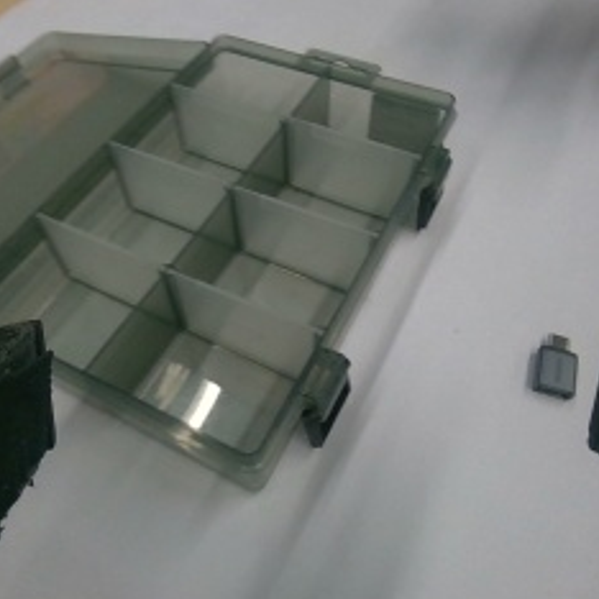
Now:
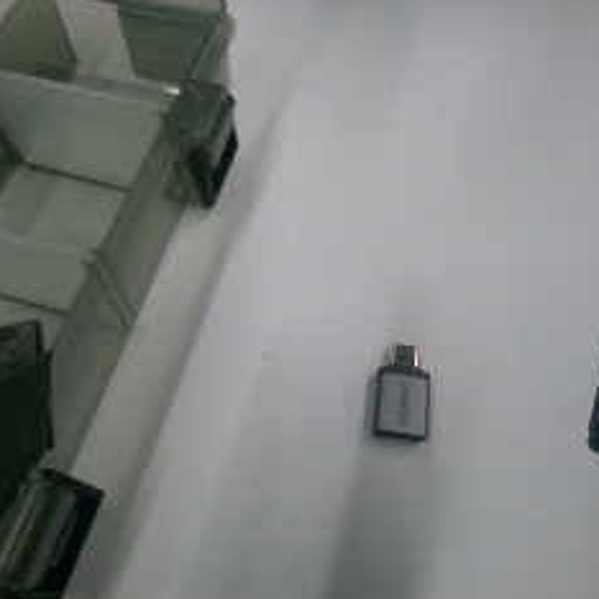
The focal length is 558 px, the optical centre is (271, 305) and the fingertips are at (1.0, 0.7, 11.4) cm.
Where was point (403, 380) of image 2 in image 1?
[558, 356]
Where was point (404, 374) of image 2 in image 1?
[559, 352]
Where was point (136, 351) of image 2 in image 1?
[368, 312]
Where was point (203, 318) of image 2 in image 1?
[412, 301]
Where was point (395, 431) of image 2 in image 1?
[551, 388]
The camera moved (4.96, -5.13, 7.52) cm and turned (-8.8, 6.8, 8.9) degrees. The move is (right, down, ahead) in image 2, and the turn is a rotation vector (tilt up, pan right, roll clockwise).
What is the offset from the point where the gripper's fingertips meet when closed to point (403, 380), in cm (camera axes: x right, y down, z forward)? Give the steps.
Match in image 1: (558, 356)
Lens distortion: small
Corrected for the turn = (558, 356) rotated by (8.8, -6.8, -8.9) degrees = (477, 232)
Shift in y = 232 - 380 = -148 px
Pixels from centre = 232 - 305 = -73 px
Depth = (focal length * move down - pixels from centre * move ahead) / shift = (558 * (-5.13) - (-73) * 7.52) / (-148) = (-2862.54 - (-548.96)) / (-148) = -2313.58 / (-148) = 15.6 cm
Right of the camera = (x - centre x) * depth / focal length = (403 - 271) * 15.6 / 558 = 3.7 cm
Down from the camera = (y - centre y) * depth / focal length = (380 - 305) * 15.6 / 558 = 2.1 cm
Offset = (right, down, depth) - fingertips = (3.7, 2.1, 15.6) - (1.0, 0.7, 11.4) = (2.7, 1.4, 4.2) cm
Would the fingertips close on that exact spot? no
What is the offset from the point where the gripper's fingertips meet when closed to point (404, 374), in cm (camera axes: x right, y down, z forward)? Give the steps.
Match in image 1: (559, 352)
Lens distortion: small
Corrected for the turn = (559, 352) rotated by (8.8, -6.8, -8.9) degrees = (478, 228)
Shift in y = 228 - 374 = -146 px
Pixels from centre = 228 - 305 = -77 px
Depth = (focal length * move down - pixels from centre * move ahead) / shift = (558 * (-5.13) - (-77) * 7.52) / (-146) = (-2862.54 - (-579.04)) / (-146) = -2283.5 / (-146) = 15.6 cm
Right of the camera = (x - centre x) * depth / focal length = (404 - 271) * 15.6 / 558 = 3.7 cm
Down from the camera = (y - centre y) * depth / focal length = (374 - 305) * 15.6 / 558 = 1.9 cm
Offset = (right, down, depth) - fingertips = (3.7, 1.9, 15.6) - (1.0, 0.7, 11.4) = (2.7, 1.2, 4.2) cm
Would the fingertips close on that exact spot? no
